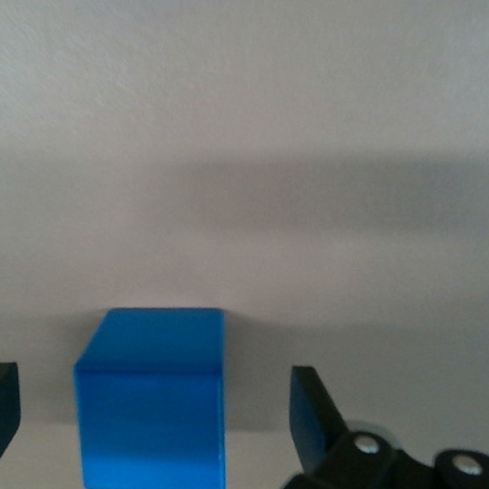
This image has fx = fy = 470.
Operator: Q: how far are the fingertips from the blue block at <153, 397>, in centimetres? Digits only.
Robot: 1.8
